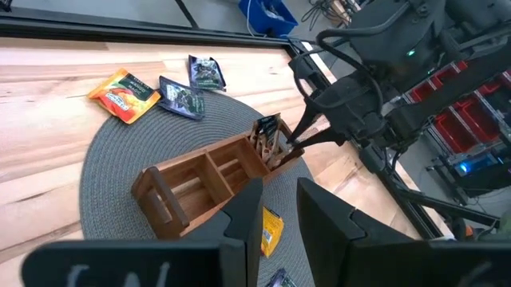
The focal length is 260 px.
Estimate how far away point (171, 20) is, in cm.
193.9
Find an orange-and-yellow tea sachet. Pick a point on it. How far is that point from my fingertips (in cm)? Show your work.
Where the fingertips would meet: at (281, 191), depth: about 11.0 cm
Orange-and-yellow tea sachet: at (123, 95), depth: about 34.5 cm
Forward = object depth - fingertip depth = 34.5 - 11.0 = 23.5 cm
Right of the fingertips: about -19.0 cm
Down from the fingertips: about -8.7 cm
Distance = sqrt(forward^2 + right^2 + down^2) = sqrt(23.5^2 + (-19.0)^2 + (-8.7)^2) = 31.4 cm
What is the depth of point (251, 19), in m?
2.570
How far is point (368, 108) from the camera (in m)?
0.305
